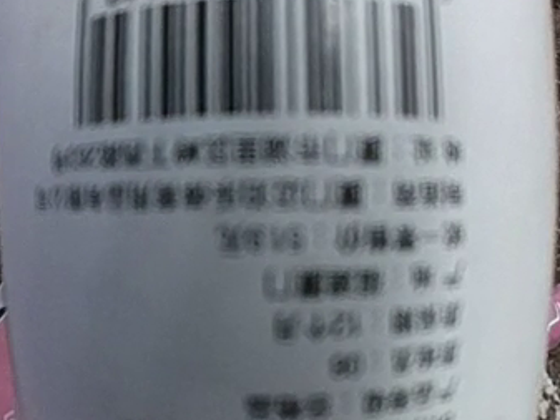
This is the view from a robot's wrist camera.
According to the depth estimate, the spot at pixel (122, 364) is 47 mm from the camera.
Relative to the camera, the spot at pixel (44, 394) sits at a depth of 52 mm.
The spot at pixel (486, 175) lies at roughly 49 mm from the camera.
